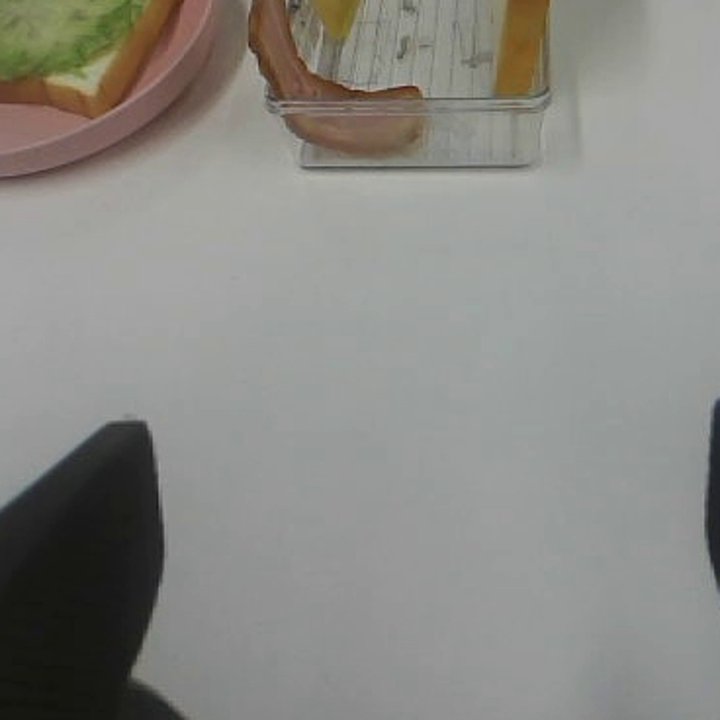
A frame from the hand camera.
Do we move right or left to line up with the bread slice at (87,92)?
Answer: Left for the bread slice at (87,92).
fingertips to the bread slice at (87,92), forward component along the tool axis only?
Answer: Approx. 384 millimeters.
